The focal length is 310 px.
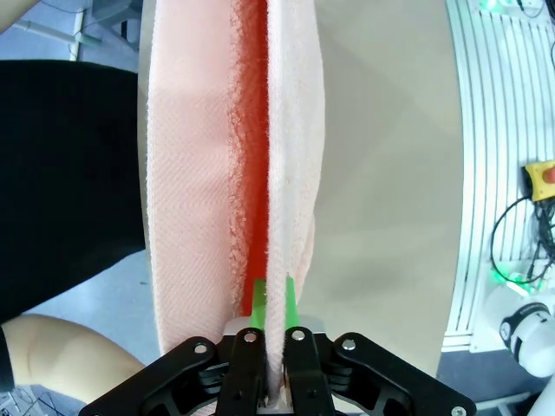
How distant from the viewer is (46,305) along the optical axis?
6.390 ft

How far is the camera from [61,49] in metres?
1.561

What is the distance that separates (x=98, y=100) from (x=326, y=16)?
0.425 m

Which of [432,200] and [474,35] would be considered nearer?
[432,200]

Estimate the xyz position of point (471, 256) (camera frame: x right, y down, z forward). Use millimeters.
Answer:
(438, 96, 614)

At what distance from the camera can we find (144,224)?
2.054ft

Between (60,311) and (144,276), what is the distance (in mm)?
1001

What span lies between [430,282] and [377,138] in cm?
27.0

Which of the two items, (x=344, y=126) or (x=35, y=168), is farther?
(x=344, y=126)

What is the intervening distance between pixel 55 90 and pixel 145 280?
146.2 centimetres

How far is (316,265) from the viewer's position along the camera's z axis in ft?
1.782

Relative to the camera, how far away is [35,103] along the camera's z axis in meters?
0.338

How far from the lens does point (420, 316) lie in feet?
1.705

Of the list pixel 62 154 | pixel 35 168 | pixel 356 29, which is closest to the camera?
pixel 35 168

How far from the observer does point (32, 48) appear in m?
1.615

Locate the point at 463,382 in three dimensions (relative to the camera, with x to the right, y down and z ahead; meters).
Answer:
(1.134, 1.027, 1.482)

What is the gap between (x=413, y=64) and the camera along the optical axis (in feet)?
1.498

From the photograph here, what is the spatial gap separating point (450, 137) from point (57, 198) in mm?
636

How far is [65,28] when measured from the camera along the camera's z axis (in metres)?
1.519

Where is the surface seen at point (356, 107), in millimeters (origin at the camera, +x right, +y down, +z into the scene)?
(132, -173, 489)

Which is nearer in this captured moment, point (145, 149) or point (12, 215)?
point (12, 215)

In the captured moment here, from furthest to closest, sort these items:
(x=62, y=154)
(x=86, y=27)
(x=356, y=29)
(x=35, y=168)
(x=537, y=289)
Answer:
(x=86, y=27), (x=537, y=289), (x=356, y=29), (x=62, y=154), (x=35, y=168)

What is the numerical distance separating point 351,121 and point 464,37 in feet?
1.271
